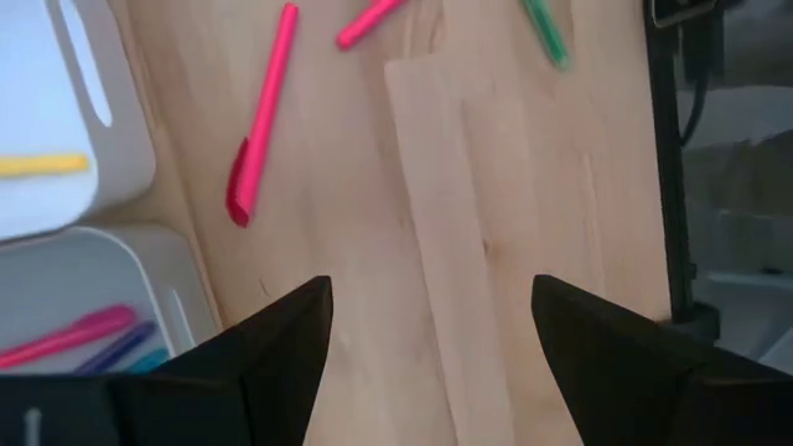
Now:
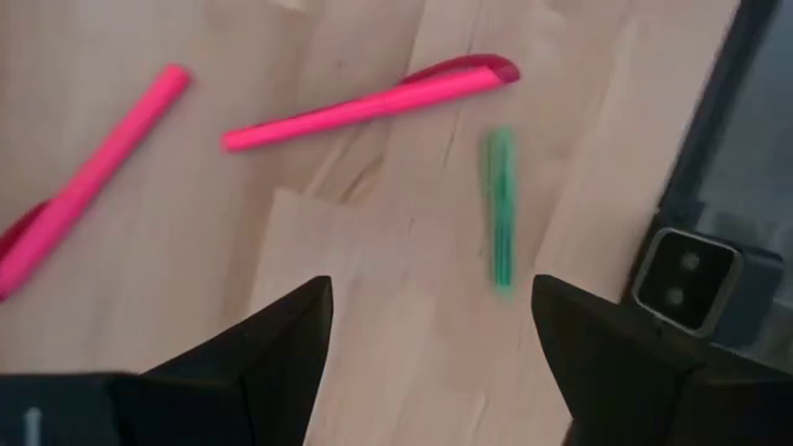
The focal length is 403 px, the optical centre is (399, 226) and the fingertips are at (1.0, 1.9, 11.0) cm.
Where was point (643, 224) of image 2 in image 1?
out of view
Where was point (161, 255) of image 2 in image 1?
[331, 150]
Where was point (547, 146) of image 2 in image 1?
out of view
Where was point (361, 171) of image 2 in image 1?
[432, 24]
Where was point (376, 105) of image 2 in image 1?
out of view
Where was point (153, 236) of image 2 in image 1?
[319, 137]
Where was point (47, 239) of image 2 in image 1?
[258, 165]
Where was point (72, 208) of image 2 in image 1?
[262, 138]
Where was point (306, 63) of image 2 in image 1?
out of view
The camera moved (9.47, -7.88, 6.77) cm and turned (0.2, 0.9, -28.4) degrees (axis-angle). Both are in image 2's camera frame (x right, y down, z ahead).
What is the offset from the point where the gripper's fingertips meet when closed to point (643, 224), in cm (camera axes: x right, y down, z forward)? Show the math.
In image 1: out of view, so can't triangulate
Estimated depth ≈ 21.4 cm
Right of the camera = (x - centre x) × depth / focal length = (643 - 399) × 21.4 / 403 = 13.0 cm
Down from the camera = (y - centre y) × depth / focal length = (224 - 226) × 21.4 / 403 = -0.1 cm
From the fingertips = (right, down, depth) - fingertips = (13.0, -0.1, 21.4) - (1.0, 1.9, 11.0) = (12.0, -2.0, 10.4) cm
Would closing now pinch that exact spot? no
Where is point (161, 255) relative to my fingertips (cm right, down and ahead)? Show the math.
In image 1: (331, 150)
Lens distortion: small
Without the rotation = (331, 150) rotated by (-0.2, -0.9, 28.4) degrees = (369, 126)
Parallax in x = 369 - 161 = 208 px
Pixels from centre = 369 - 399 = -30 px
Depth = (focal length × move right - pixels from centre × move ahead) / parallax = (403 × 9.47 - (-30) × 6.77) / 208 = (3816.41 - (-203.1)) / 208 = 4019.51 / 208 = 19.3 cm
Right of the camera = (x - centre x) × depth / focal length = (161 - 399) × 19.3 / 403 = -11.4 cm
Down from the camera = (y - centre y) × depth / focal length = (255 - 226) × 19.3 / 403 = 1.4 cm
From the fingertips = (right, down, depth) - fingertips = (-11.4, 1.4, 19.3) - (1.0, 1.9, 11.0) = (-12.4, -0.5, 8.3) cm
Would closing now pinch that exact spot? no
